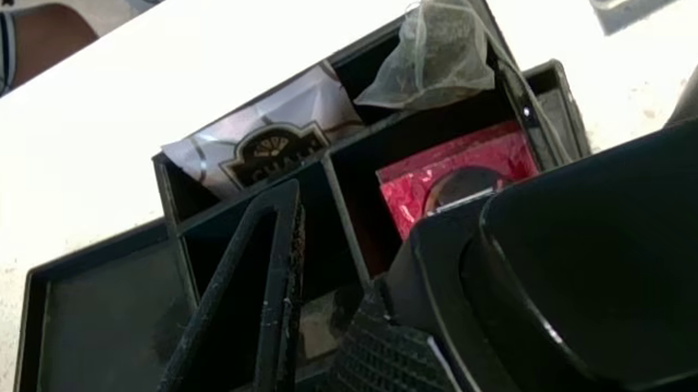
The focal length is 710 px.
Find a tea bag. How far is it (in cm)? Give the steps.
Location: (432, 50)
Opposite edges: (398, 42), (491, 90)
Size in pixels = sqrt((491 - 398)**2 + (90 - 42)**2) = 105 px
Actual size ~ 4.1 cm
Depth = focal length * actual size / size in pixels = 710 * 4.1 / 105 = 27.7 cm
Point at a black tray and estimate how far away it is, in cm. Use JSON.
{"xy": [78, 389], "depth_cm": 43.0}
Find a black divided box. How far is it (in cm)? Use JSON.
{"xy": [341, 159], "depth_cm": 30.8}
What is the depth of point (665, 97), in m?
0.335
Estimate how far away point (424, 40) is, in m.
0.263
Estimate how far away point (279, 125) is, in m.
0.319
